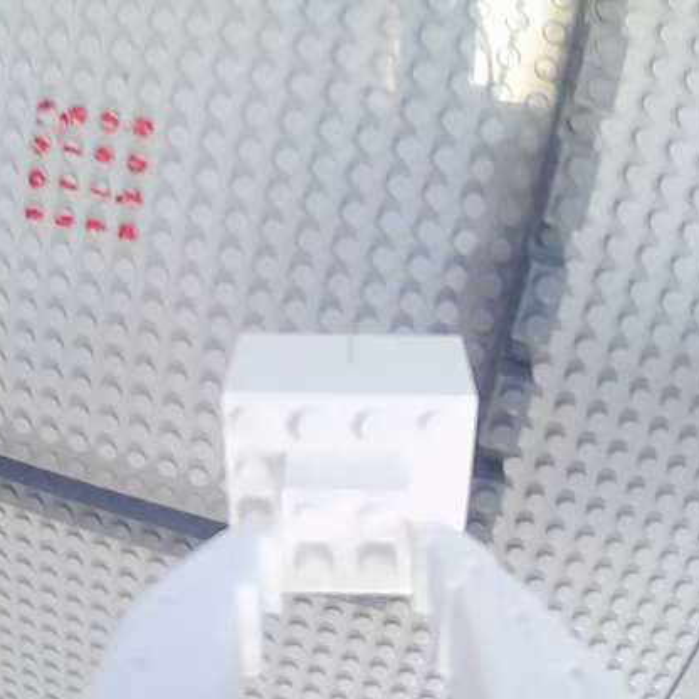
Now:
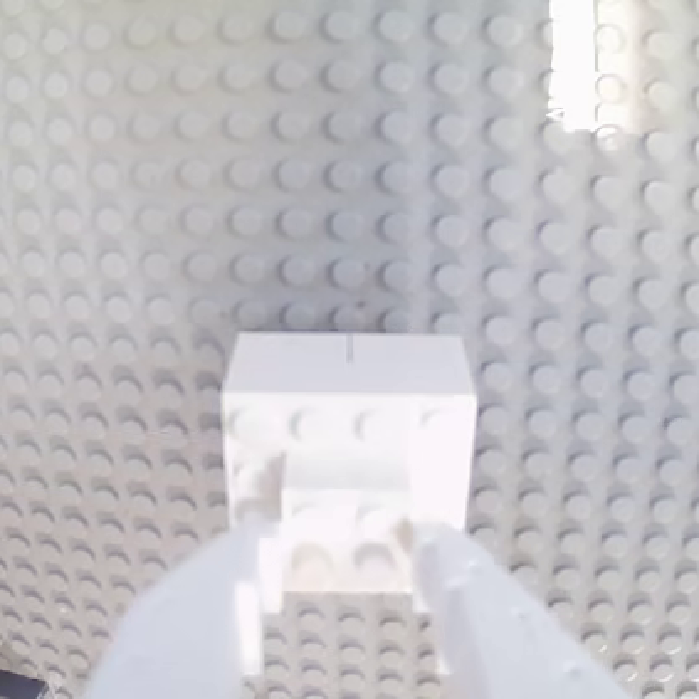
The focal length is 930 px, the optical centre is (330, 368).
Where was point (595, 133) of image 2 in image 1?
out of view
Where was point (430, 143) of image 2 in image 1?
out of view
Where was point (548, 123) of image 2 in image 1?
out of view
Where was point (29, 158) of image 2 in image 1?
out of view
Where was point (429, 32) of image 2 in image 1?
out of view
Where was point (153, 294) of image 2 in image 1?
out of view
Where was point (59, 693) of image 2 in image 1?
out of view
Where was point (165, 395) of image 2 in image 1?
out of view
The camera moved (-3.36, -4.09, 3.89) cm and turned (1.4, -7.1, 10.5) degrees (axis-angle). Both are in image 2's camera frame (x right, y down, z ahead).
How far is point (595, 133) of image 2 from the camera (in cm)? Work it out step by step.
Same point in image 1: out of view, so can't triangulate
Depth by eye ≈ 13.1 cm
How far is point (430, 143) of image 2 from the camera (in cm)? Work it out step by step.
Same point in image 1: out of view, so can't triangulate
Depth by eye ≈ 13.8 cm
